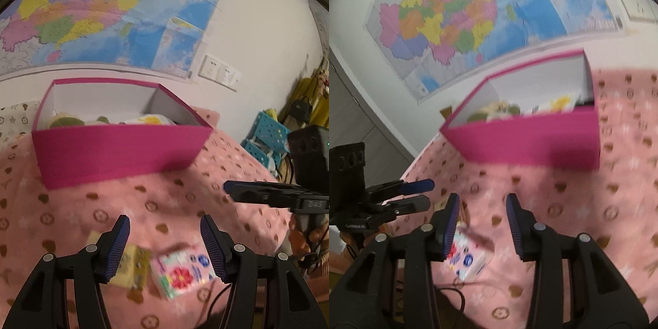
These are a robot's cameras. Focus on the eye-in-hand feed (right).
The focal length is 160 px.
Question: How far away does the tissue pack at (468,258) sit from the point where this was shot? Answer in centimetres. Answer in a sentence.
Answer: Measured from the camera, the tissue pack at (468,258) is 17.2 centimetres away.

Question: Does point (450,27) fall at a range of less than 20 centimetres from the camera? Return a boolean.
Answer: False

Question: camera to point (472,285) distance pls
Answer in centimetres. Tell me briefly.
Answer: The range from the camera to point (472,285) is 16.3 centimetres.

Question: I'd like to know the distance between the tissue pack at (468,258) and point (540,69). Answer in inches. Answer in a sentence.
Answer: The tissue pack at (468,258) and point (540,69) sit about 16.3 inches from each other.

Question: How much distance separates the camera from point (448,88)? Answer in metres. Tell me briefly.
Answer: Point (448,88) has a depth from the camera of 0.566 metres.

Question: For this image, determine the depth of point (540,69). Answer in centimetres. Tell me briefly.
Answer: In camera coordinates, point (540,69) has a depth of 32.4 centimetres.

